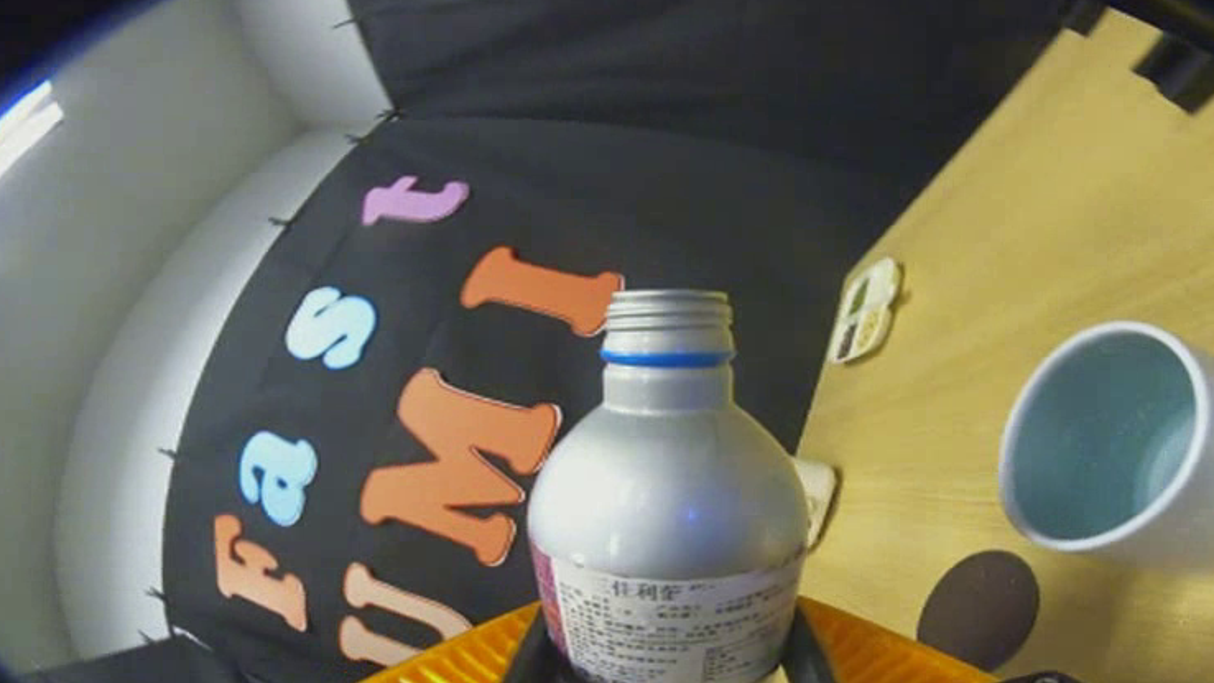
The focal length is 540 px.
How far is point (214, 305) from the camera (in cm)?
131.3
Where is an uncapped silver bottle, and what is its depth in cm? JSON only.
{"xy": [662, 511], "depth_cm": 9.8}
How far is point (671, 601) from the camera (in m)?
0.10
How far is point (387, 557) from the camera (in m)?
0.87
